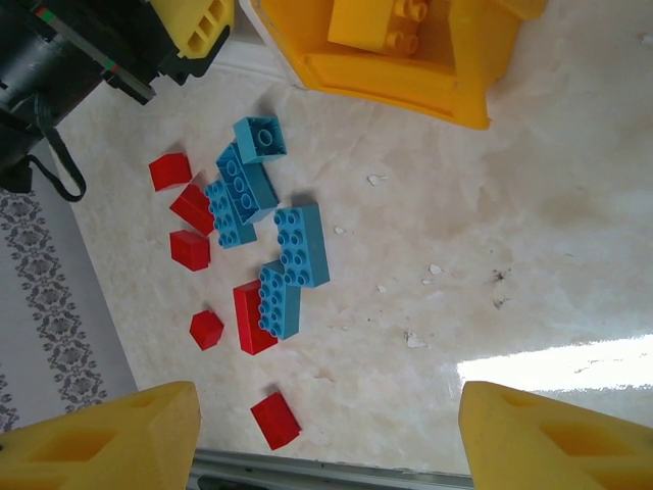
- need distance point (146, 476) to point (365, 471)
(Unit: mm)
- around 333mm
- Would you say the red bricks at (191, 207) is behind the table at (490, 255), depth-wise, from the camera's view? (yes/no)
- yes
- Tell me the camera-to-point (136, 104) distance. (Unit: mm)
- around 484mm
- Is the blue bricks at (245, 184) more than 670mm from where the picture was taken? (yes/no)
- no
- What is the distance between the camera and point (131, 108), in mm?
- around 497mm
